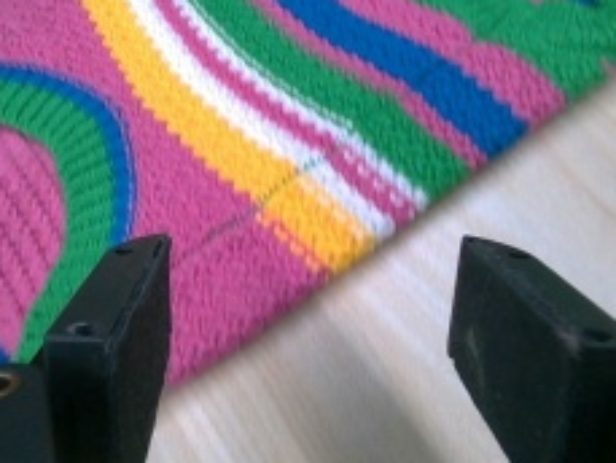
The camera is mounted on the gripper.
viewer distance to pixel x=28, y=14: 19.8 cm
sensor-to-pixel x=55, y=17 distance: 19.7 cm
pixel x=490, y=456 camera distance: 13.0 cm
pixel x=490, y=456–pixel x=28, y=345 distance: 11.1 cm
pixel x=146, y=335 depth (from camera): 8.2 cm
